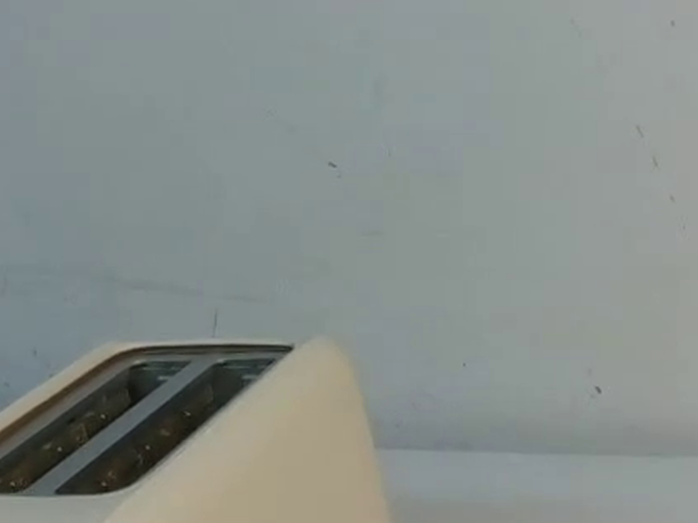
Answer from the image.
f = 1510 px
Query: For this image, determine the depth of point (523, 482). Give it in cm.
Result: 92 cm
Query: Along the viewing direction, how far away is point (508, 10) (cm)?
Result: 83 cm
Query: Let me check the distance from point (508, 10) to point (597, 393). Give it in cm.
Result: 24 cm
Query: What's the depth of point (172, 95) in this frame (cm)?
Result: 94 cm
